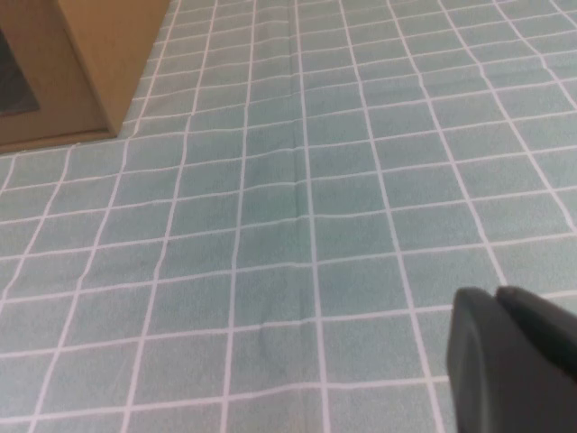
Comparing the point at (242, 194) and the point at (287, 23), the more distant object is the point at (287, 23).
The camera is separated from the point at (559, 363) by 7.1cm.
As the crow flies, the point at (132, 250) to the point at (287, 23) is 33.3cm.
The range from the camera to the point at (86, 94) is 42.9cm.
